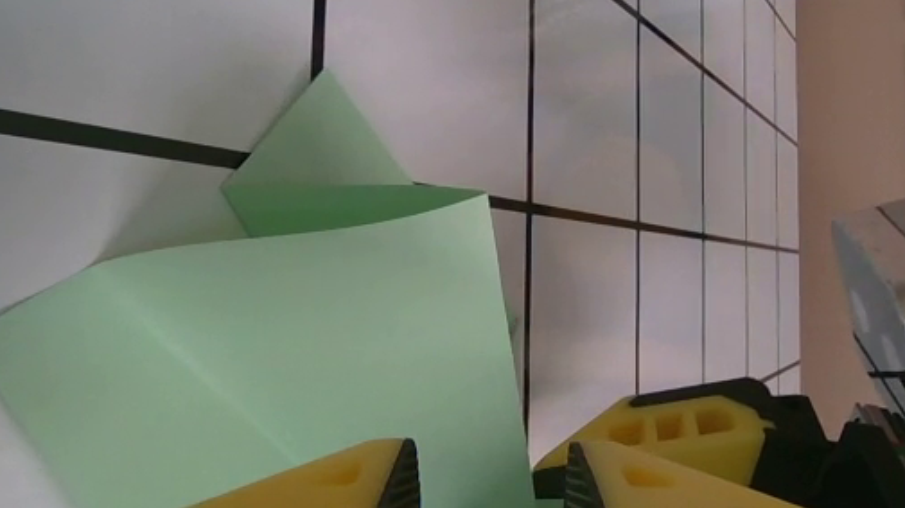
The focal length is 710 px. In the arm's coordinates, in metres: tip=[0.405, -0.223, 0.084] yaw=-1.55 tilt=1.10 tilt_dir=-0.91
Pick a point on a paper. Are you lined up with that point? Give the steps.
Paper: pixel (169, 379)
Going straight down, the gripper lands at: (162, 416)
Gap right in the image ≈ 0.001 m
Gap up in the image ≈ 0.007 m
Image right, in the arm's axes = (cos(yaw), sin(yaw)) = (cos(-1.55), sin(-1.55)) = (0.021, -1.000)
Image up, in the arm's axes = (-sin(yaw), cos(yaw)) = (1.000, 0.021)
Move = gap right × image right + gap up × image up = 0.001 × (0.021, -1.000) + 0.007 × (1.000, 0.021) = (0.007, -0.001) m
New position = tip + move = (0.405, -0.223) + (0.007, -0.001) = (0.412, -0.224) m
Distance to move = √(0.007² + (-0.001)²) = 0.007 m
Lined up (within 0.02 m)? 0.007 < 0.02, so yes
